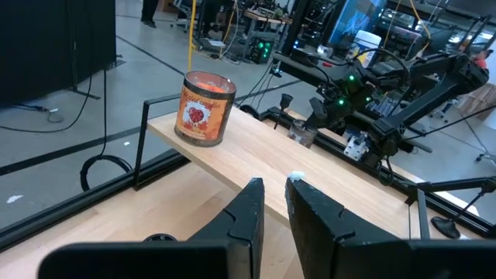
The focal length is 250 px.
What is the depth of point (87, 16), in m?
2.111
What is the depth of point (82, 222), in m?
0.374
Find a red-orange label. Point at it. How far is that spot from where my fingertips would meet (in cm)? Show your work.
Where the fingertips would meet: at (273, 185), depth ≈ 11.0 cm
Red-orange label: at (200, 113), depth ≈ 34.4 cm
Forward = object depth - fingertip depth = 34.4 - 11.0 = 23.4 cm
Right of the fingertips ≈ -7.8 cm
Down from the fingertips ≈ -5.8 cm
Distance = √(forward² + right² + down²) = √(23.4² + (-7.8)² + (-5.8)²) = 25.3 cm
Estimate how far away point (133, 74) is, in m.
2.823
